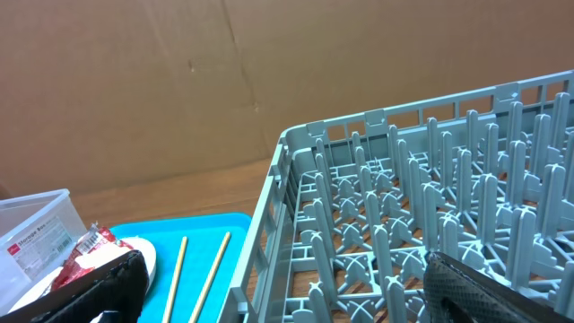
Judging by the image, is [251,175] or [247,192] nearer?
[247,192]

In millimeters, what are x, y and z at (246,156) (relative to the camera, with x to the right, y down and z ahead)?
(-86, -9, 656)

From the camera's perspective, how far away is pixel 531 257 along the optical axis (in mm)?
226

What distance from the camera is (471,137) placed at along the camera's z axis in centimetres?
41.9

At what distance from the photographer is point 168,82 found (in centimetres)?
59.8

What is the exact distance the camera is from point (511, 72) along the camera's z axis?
1.713 ft

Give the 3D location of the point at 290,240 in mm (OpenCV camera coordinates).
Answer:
(7, 97, 350)

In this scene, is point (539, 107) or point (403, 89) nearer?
point (539, 107)

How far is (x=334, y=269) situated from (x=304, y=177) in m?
0.203

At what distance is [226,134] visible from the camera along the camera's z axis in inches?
25.03

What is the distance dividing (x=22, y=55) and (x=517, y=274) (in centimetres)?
88.3

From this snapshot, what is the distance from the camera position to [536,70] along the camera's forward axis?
0.517 meters

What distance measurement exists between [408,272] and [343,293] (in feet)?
0.217

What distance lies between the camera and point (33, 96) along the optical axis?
64.6cm

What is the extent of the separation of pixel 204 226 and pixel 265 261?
228 mm

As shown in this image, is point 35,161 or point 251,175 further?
point 35,161

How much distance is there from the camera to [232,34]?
54.3 centimetres
